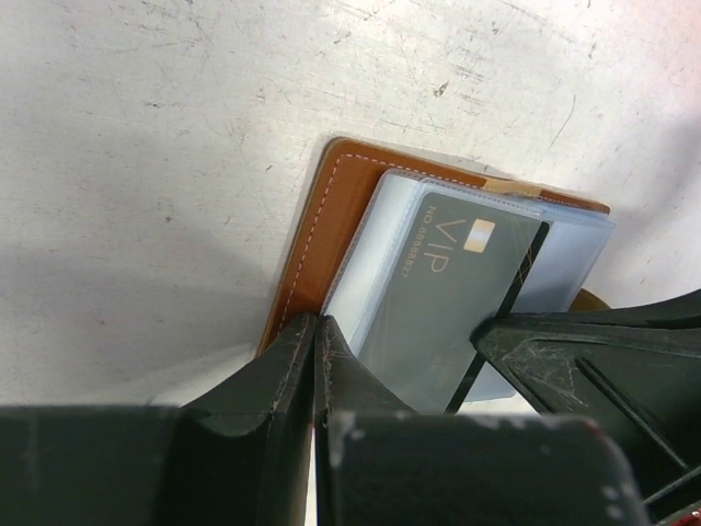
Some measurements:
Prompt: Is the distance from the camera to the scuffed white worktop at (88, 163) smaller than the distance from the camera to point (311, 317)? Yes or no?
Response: Yes

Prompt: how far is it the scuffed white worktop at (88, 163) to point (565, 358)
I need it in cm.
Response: 16.2 cm

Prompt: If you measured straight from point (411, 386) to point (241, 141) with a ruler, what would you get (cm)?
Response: 11.7 cm

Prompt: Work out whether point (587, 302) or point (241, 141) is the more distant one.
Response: Point (587, 302)

